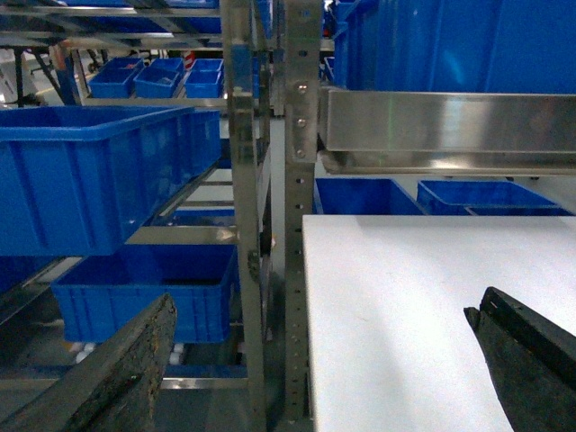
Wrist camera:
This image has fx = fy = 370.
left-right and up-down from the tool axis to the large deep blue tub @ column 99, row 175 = 25.7 centimeters to the left, 10.7 centimeters down
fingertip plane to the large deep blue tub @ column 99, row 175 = 35.2 centimeters
